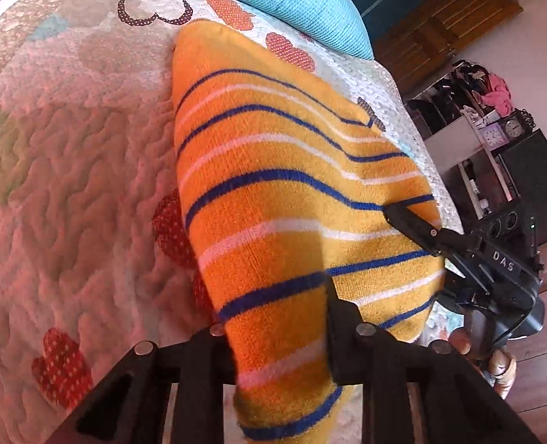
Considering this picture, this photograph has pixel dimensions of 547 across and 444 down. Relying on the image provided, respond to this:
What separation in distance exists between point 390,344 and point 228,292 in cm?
6.0

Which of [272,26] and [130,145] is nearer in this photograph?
[130,145]

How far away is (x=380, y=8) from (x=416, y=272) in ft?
10.671

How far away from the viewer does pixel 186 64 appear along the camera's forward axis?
15.0 centimetres

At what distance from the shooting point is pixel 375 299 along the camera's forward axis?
0.148m

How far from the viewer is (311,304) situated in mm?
91

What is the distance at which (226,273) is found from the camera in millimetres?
93

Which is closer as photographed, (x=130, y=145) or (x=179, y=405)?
(x=179, y=405)

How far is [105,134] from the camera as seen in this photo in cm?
14.3

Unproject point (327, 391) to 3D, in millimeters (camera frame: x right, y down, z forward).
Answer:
(19, 65, 79)

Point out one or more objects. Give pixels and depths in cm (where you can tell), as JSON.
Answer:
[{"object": "bed", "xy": [69, 170]}, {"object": "garment", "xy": [279, 194], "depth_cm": 10.4}]

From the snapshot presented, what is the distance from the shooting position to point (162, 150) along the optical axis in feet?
0.541

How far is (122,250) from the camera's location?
0.419ft

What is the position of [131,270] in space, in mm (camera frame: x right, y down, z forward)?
(-81, 28, 127)

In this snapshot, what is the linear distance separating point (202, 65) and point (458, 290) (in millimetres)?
273

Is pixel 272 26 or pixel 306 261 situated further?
pixel 272 26

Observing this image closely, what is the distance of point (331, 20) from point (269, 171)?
0.432 meters

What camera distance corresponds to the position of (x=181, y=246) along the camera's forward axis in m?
0.148
